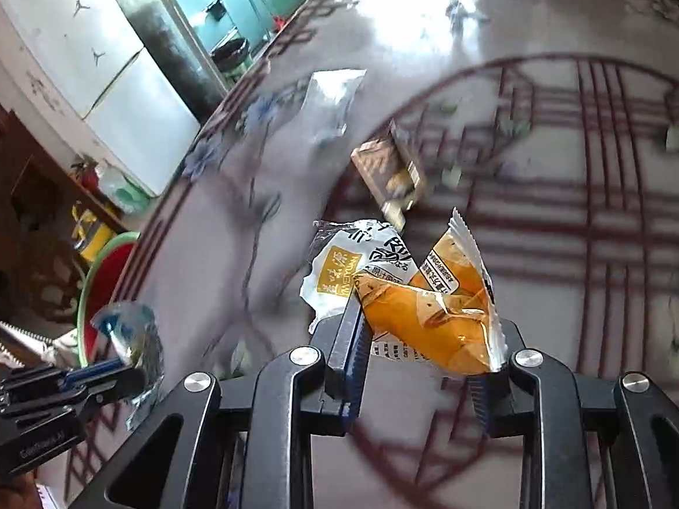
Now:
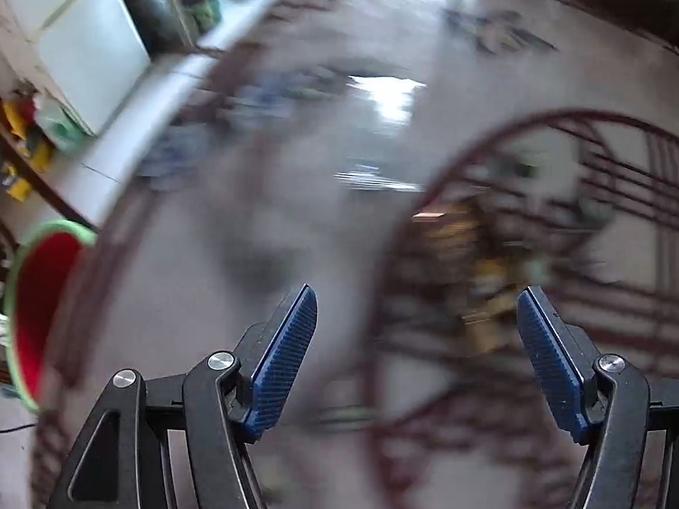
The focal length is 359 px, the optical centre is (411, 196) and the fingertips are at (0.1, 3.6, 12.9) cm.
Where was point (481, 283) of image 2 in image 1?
[394, 190]
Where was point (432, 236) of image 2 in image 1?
[360, 164]
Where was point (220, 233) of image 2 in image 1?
[230, 197]
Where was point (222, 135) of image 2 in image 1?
[233, 138]
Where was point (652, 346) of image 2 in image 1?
[585, 233]
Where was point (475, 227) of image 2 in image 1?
[391, 152]
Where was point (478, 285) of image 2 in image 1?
[392, 191]
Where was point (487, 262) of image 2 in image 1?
[399, 175]
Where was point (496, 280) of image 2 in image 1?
[405, 186]
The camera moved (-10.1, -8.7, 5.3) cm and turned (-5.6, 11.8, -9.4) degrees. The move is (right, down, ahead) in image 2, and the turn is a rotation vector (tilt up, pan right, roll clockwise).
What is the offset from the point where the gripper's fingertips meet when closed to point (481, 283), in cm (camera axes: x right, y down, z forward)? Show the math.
In image 1: (394, 190)
Lens distortion: small
Corrected for the turn = (394, 190) rotated by (5.6, -11.8, 9.4) degrees = (322, 145)
Parallax in x = 322 - 481 = -159 px
Pixels from centre = 322 - 411 = -89 px
Depth = (focal length * move right - pixels from centre * move ahead) / parallax = (359 * (-10.1) - (-89) * 5.3) / (-159) = (-3625.9 - (-471.7)) / (-159) = -3154.2 / (-159) = 19.8 cm
Right of the camera ≈ 4.0 cm
Down from the camera ≈ 5.0 cm
Offset = (right, down, depth) - fingertips = (4.0, 5.0, 19.8) - (0.1, 3.6, 12.9) = (3.9, 1.4, 6.9) cm
Between the fingers? no
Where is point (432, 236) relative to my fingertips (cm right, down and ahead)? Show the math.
In image 1: (360, 164)
Lens distortion: small
Corrected for the turn = (360, 164) rotated by (5.6, -11.8, 9.4) degrees = (290, 111)
Parallax in x = 290 - 432 = -142 px
Pixels from centre = 290 - 411 = -121 px
Depth = (focal length * move right - pixels from centre * move ahead) / parallax = (359 * (-10.1) - (-121) * 5.3) / (-142) = (-3625.9 - (-641.3)) / (-142) = -2984.6 / (-142) = 21.0 cm
Right of the camera = (x - centre x) * depth / focal length = (432 - 411) * 21.0 / 359 = 1.2 cm
Down from the camera = (y - centre y) * depth / focal length = (236 - 196) * 21.0 / 359 = 2.3 cm
Offset = (right, down, depth) - fingertips = (1.2, 2.3, 21.0) - (0.1, 3.6, 12.9) = (1.1, -1.3, 8.1) cm
Between the fingers? no
